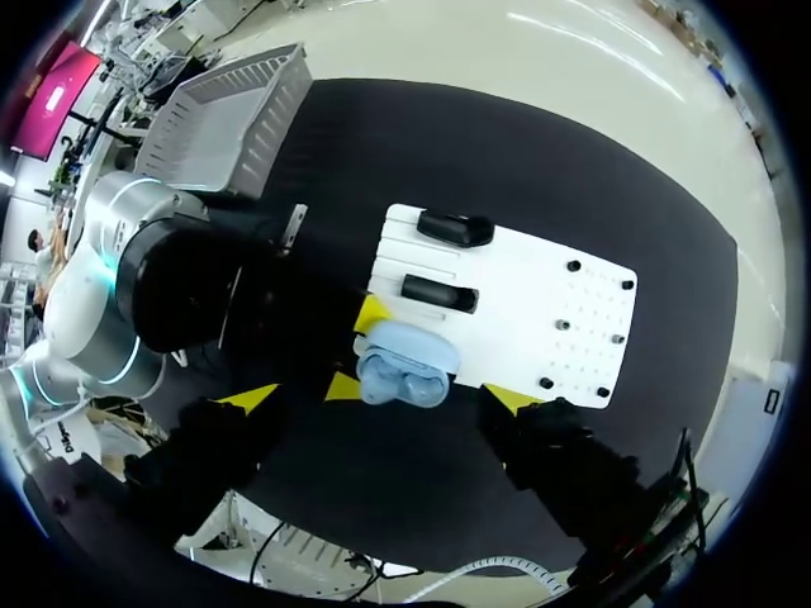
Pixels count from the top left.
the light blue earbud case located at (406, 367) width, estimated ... 4.8 centimetres
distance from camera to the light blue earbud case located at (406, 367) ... 12.9 centimetres
